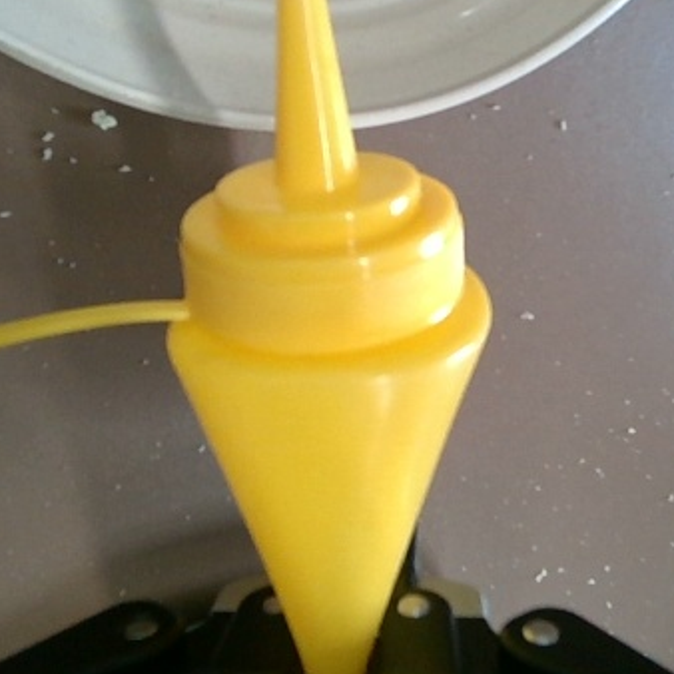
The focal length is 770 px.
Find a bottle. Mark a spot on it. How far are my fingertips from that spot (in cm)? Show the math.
Where the fingertips would meet: pixel (369, 549), depth ≈ 16.4 cm
Bottle: pixel (328, 343), depth ≈ 9.9 cm
Forward = object depth − fingertip depth = 9.9 − 16.4 = -6.5 cm
Right of the fingertips ≈ -0.1 cm
Down from the fingertips ≈ -5.0 cm
Straight-line distance = √(forward² + right² + down²) = √((-6.5)² + (-0.1)² + (-5.0)²) = 8.2 cm
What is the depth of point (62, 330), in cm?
17.8
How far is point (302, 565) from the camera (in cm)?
10.6
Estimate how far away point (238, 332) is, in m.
0.100
